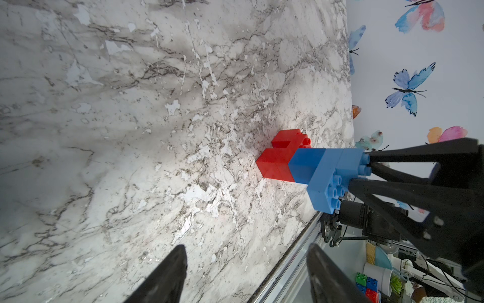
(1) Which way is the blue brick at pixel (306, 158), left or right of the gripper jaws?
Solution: right
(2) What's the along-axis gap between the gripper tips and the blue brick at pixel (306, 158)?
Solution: The blue brick at pixel (306, 158) is 12.3 cm ahead.
